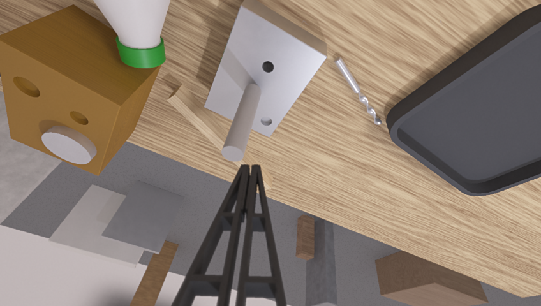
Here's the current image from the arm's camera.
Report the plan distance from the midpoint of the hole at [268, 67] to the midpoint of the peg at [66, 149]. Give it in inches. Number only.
6.4
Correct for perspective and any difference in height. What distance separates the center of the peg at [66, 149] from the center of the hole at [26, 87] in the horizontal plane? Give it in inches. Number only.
2.0
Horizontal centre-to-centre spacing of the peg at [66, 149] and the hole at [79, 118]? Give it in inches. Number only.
1.3
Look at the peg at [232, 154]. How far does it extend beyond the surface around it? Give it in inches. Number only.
2.7
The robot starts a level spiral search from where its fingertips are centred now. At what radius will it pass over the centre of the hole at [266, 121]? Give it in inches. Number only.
1.8
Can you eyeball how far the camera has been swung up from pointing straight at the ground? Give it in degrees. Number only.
46
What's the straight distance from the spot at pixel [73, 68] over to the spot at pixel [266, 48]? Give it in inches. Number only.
5.0
